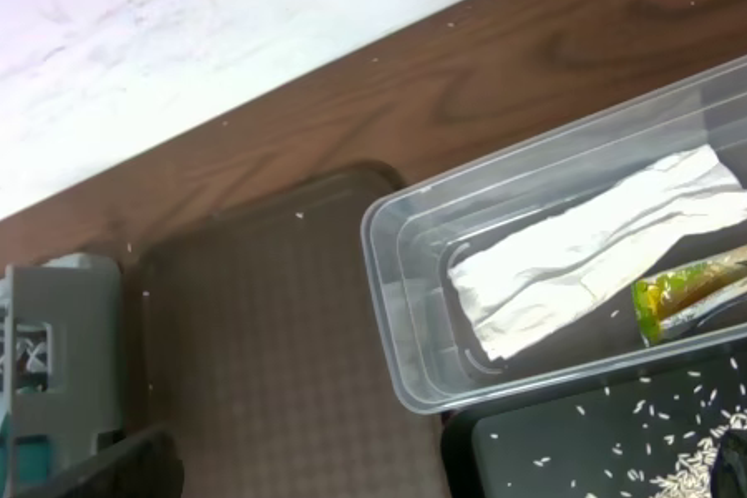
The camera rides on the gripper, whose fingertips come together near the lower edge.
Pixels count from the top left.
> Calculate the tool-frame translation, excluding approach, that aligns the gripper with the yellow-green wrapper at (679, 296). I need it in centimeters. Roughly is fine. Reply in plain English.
Shift 15 cm right and 8 cm down.
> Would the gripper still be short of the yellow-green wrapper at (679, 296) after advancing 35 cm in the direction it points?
No
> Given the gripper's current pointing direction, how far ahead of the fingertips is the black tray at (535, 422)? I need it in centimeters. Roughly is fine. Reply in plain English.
23 cm or so.
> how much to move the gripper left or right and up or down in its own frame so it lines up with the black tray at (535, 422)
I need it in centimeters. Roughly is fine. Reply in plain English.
You'd move 6 cm right and 18 cm down.
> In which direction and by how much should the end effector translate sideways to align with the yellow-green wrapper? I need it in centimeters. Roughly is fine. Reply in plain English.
Best guess: 15 cm right.
